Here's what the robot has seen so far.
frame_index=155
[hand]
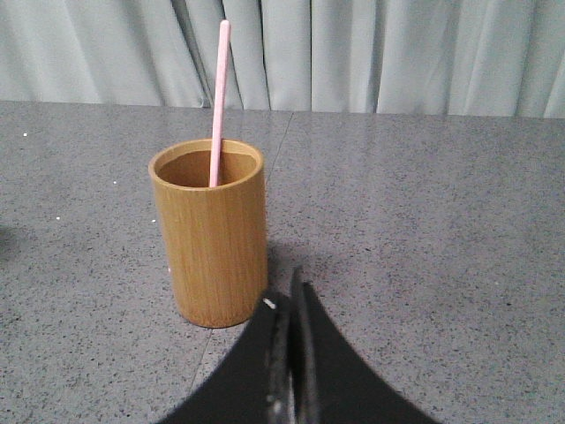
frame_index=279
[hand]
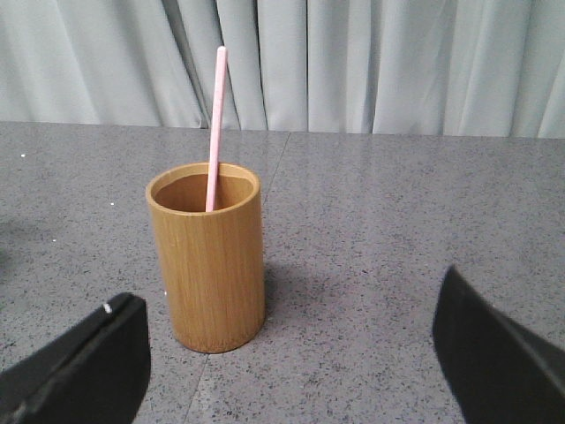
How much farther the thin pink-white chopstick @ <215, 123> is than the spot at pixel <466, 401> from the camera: 8.9 inches.
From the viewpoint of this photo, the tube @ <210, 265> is 11.8 inches away.
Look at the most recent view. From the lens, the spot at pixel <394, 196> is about 21.6 inches away.
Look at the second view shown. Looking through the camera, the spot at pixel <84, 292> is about 16.2 inches away.
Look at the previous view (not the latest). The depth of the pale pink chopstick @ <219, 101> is 12.8 inches.
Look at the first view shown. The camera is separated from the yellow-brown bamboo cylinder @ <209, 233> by 11.6 inches.
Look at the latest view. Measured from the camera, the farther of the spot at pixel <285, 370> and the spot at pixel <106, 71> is the spot at pixel <106, 71>.
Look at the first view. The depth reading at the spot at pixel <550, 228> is 17.5 inches.
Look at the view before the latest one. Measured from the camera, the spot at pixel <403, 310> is 14.1 inches away.
